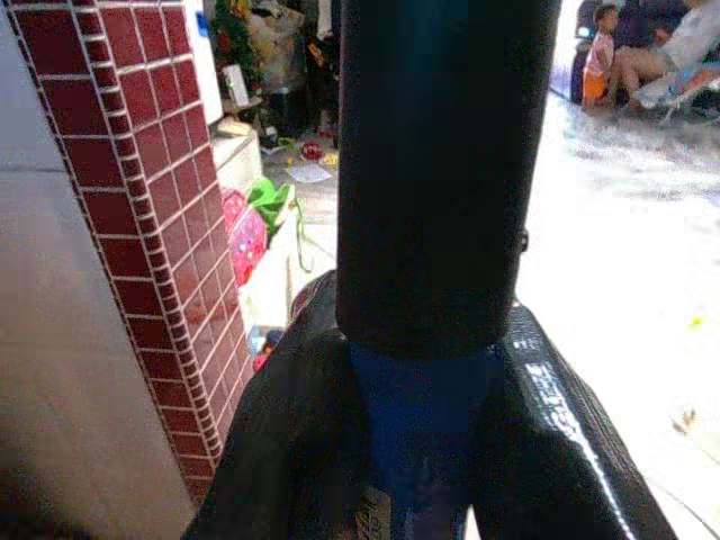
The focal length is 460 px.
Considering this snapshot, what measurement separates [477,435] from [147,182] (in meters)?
0.442

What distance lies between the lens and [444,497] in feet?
0.230

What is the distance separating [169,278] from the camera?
1.578 feet

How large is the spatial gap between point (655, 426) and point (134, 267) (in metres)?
1.102

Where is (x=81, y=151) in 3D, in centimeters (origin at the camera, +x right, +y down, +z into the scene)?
(-24.8, -9.9, 40.7)

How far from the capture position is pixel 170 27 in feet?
1.516

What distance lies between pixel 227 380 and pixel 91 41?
17.65 inches

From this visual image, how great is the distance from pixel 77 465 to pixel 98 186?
0.530m

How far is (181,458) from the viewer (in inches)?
25.27

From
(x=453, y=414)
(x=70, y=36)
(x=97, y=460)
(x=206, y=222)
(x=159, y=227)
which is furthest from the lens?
(x=97, y=460)

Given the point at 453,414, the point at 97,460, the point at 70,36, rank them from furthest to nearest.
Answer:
1. the point at 97,460
2. the point at 70,36
3. the point at 453,414

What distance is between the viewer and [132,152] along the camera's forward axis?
411 millimetres

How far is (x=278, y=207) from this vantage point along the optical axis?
1034 millimetres

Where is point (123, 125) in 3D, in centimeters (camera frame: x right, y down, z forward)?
(-20.6, -11.9, 39.7)

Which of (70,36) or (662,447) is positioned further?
(662,447)

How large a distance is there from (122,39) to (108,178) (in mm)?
119

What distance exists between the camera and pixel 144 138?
42.8cm

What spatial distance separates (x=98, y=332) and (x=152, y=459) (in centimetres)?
24.0

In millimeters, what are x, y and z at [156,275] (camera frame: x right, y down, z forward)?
(-209, 13, 470)

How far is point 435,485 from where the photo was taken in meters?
0.068

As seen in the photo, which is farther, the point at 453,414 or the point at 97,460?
the point at 97,460

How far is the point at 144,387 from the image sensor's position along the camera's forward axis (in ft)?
1.888

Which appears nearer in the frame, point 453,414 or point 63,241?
point 453,414
